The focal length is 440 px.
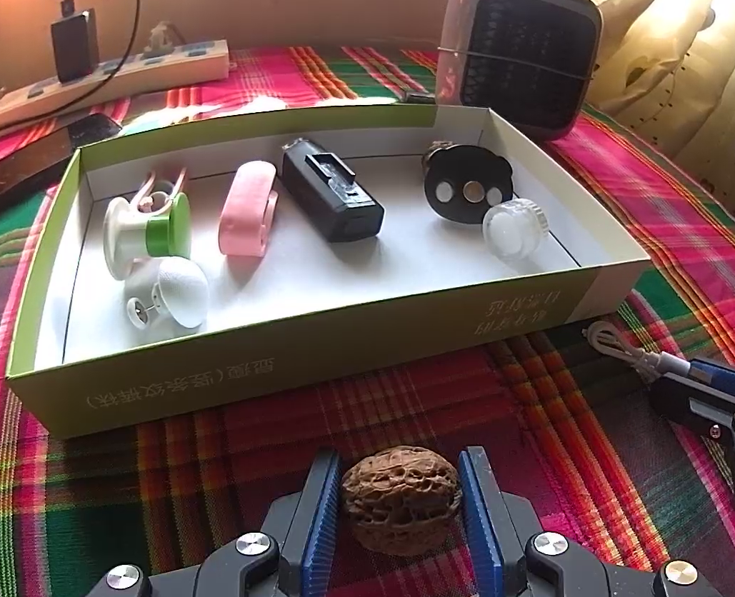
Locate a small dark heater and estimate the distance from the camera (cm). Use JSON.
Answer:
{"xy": [521, 49], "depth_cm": 26.2}

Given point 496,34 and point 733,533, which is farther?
point 496,34

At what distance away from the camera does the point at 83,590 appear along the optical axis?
8.6cm

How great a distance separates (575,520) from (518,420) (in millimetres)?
41

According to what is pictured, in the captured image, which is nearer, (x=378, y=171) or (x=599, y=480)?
(x=599, y=480)

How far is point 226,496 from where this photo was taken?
0.375 ft

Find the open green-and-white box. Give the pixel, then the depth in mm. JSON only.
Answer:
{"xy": [328, 356], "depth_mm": 133}

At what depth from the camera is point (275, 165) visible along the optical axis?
0.233 meters

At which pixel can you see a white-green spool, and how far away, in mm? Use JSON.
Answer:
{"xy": [146, 231], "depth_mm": 152}

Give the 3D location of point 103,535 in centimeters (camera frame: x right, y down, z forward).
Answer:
(-8.0, 6.6, 9.9)

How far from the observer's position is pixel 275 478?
12.0 cm

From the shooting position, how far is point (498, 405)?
146 mm

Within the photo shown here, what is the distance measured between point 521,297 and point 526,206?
0.062m

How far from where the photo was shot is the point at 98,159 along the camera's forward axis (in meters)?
0.190

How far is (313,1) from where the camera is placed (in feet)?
1.481

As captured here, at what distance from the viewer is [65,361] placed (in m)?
0.134

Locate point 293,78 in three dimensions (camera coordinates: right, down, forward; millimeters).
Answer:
(-70, -203, 367)

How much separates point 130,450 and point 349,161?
0.623 feet

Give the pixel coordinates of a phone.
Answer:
(0,185)

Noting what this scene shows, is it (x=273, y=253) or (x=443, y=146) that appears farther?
(x=443, y=146)

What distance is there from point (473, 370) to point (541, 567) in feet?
0.303

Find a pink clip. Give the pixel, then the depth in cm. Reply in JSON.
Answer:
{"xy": [246, 210], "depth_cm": 17.0}

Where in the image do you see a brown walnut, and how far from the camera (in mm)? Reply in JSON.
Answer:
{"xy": [400, 499], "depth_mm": 96}
